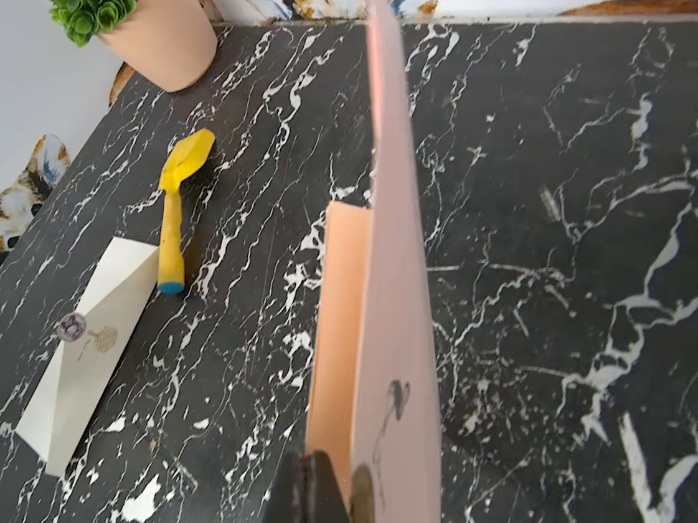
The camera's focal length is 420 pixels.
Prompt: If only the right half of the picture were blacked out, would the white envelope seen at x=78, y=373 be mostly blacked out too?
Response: no

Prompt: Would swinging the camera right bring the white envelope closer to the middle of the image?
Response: no

